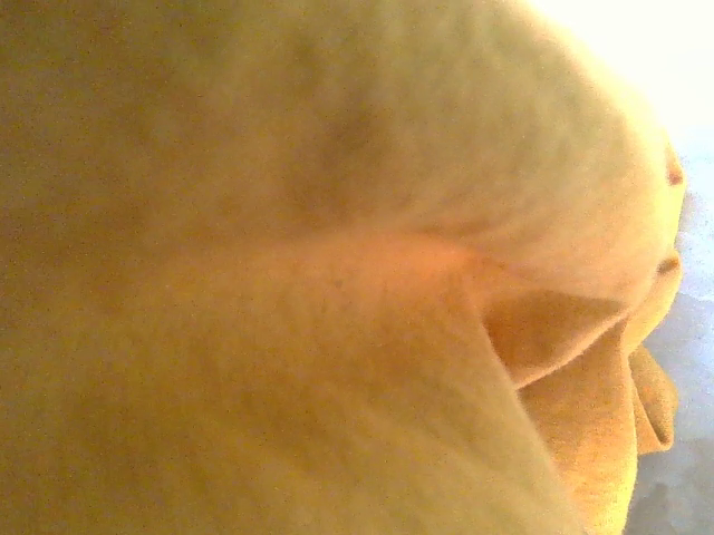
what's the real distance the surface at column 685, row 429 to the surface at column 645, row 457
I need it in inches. ~0.6 in
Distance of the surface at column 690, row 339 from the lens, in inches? ~5.6 in
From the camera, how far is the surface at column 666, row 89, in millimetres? ~186 mm
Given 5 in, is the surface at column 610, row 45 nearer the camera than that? no
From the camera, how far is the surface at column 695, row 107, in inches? ~6.9 in
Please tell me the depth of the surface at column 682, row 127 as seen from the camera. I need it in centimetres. ~17.4 cm
